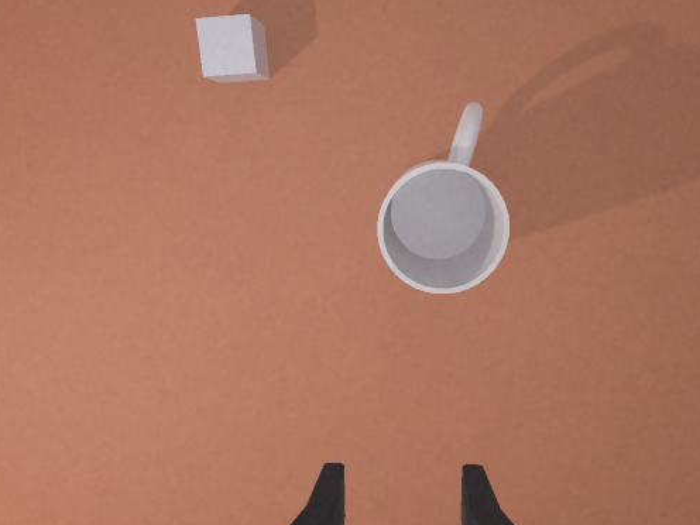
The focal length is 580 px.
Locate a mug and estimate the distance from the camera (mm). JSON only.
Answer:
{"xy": [445, 219], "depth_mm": 410}

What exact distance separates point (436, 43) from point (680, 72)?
0.534 ft

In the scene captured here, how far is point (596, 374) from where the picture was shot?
16.62 inches

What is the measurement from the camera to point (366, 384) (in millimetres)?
445

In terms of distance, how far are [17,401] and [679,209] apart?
525mm

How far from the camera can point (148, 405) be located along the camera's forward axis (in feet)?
1.539

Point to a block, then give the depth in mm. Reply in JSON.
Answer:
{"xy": [233, 48], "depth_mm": 377}

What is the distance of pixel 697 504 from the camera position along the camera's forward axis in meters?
0.432

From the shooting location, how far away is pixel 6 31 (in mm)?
427

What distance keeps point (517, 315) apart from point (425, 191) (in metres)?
0.114

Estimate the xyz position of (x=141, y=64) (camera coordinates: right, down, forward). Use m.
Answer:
(-0.142, -0.136, 0.420)

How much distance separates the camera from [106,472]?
0.485 metres

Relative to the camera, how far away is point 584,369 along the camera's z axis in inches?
16.63

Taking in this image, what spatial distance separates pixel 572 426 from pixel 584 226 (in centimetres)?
15.4

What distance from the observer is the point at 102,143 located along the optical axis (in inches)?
17.07

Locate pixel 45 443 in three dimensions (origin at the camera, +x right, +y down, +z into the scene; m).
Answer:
(-0.247, 0.148, 0.486)
